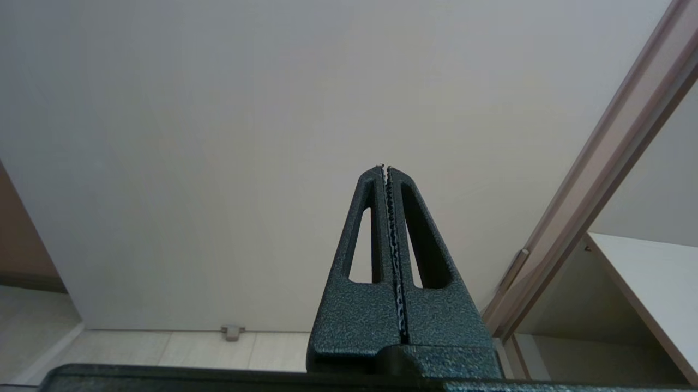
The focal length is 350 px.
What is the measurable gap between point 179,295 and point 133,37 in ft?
1.691

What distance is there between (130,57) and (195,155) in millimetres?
152

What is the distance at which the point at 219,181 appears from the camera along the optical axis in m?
0.561

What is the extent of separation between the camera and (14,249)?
808 millimetres

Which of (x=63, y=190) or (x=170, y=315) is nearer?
(x=63, y=190)

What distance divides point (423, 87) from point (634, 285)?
1.528 feet

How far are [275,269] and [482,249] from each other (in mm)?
418

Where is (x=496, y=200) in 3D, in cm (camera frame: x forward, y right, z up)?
(62.2, 26.0, -0.2)

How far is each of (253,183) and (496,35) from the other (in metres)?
0.413

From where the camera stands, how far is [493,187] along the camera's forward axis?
23.76 inches

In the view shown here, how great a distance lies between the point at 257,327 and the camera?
0.820 m

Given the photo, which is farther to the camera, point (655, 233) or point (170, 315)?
point (170, 315)

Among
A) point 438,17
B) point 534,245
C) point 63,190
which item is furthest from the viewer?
point 534,245

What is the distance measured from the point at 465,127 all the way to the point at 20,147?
2.158 feet

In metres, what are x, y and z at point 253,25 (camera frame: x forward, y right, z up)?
(0.426, -0.120, 0.215)

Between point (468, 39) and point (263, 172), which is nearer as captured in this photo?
point (468, 39)

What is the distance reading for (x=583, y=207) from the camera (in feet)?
1.995

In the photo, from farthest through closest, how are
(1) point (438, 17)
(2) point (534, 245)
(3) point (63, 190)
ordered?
(2) point (534, 245)
(3) point (63, 190)
(1) point (438, 17)

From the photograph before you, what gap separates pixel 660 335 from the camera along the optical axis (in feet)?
1.647

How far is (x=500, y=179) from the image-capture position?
1.949ft

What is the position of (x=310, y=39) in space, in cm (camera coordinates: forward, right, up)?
(44.0, -5.2, 20.4)

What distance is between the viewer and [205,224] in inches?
24.21

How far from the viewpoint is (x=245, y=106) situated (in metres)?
0.488
